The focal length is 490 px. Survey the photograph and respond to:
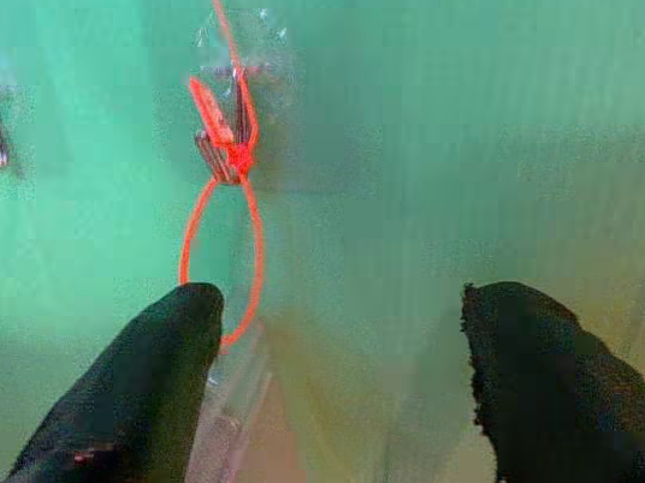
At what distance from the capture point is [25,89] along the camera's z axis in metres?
0.135

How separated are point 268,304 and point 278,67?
0.059 meters

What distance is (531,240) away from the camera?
0.308ft

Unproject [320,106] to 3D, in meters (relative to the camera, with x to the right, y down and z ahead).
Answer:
(0.000, -0.028, 0.102)

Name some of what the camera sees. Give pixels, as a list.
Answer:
- orange cord (224,228)

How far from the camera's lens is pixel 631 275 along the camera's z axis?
0.089 metres

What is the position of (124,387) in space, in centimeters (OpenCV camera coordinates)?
(-2.7, 2.0, 6.5)

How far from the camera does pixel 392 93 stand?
95mm

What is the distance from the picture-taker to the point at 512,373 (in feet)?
0.276

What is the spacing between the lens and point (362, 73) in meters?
0.096

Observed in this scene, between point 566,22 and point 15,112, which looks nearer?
point 566,22

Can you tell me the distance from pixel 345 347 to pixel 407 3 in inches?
3.08

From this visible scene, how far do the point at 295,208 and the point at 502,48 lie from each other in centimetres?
5.3

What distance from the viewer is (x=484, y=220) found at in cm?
9.6

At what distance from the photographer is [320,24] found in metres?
0.096

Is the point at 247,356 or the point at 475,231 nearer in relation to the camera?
the point at 475,231

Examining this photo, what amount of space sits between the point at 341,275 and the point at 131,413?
2.48 inches

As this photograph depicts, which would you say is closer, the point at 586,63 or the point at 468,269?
the point at 586,63
